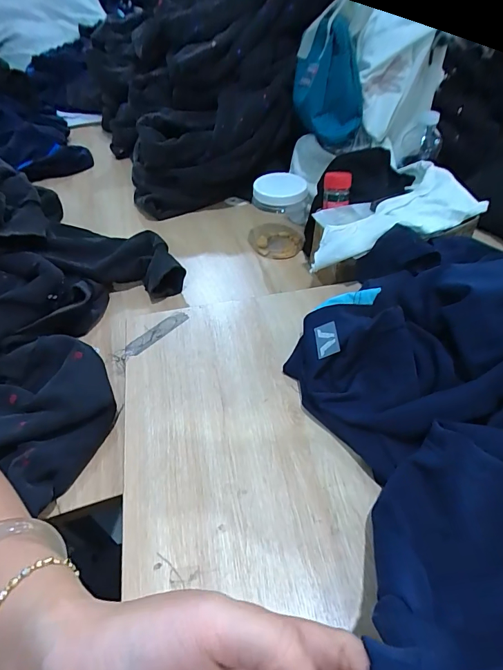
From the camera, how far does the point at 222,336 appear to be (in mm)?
521

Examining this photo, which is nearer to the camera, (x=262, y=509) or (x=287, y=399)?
(x=262, y=509)

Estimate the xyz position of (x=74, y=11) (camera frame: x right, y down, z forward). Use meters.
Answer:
(-0.593, -1.083, 1.293)

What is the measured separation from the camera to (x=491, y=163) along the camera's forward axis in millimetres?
744

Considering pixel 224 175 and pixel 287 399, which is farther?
pixel 224 175

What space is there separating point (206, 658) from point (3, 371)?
442 millimetres

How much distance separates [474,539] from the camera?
1.036 feet

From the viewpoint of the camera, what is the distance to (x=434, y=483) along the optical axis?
34.1 cm

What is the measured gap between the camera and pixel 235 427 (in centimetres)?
43.0

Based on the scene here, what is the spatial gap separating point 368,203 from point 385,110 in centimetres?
19.3

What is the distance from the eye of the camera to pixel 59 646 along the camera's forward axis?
0.488 feet

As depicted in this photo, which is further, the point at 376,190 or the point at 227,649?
the point at 376,190

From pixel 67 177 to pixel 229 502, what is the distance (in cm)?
88.4

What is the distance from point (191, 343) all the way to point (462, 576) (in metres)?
0.369

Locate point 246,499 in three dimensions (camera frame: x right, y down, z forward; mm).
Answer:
(-5, 159, 374)

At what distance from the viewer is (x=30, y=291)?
50.1 cm

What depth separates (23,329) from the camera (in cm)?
48.5

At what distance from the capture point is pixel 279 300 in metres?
0.567

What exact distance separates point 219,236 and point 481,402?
58.0 cm

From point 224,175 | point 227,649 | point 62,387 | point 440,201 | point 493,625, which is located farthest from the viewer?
point 224,175

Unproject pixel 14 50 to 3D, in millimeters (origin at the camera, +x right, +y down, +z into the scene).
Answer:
(-782, -942, 1278)

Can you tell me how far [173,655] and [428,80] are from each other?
0.831 m

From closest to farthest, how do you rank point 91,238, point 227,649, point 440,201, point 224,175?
point 227,649
point 440,201
point 91,238
point 224,175
